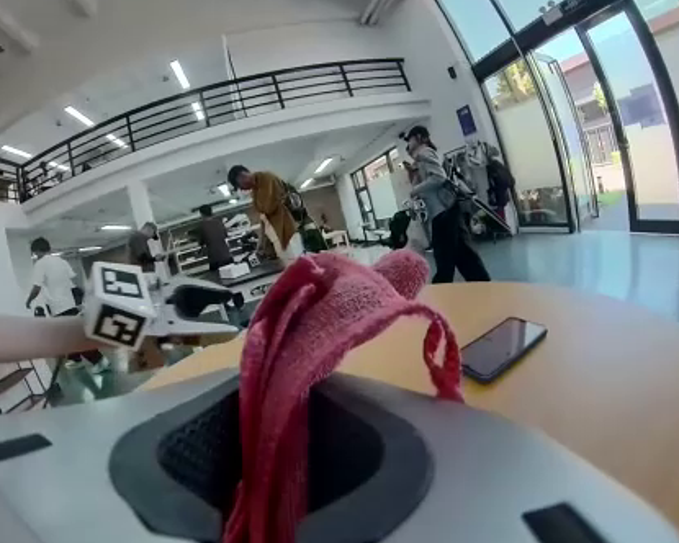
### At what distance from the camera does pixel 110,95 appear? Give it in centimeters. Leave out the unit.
239.6

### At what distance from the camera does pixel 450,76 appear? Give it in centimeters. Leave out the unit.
338.8

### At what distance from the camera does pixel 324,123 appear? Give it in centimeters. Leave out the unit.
348.9

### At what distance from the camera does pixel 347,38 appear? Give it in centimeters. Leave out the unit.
351.5

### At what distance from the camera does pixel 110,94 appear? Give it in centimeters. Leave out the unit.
237.5

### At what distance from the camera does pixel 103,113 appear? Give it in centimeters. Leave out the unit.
251.3

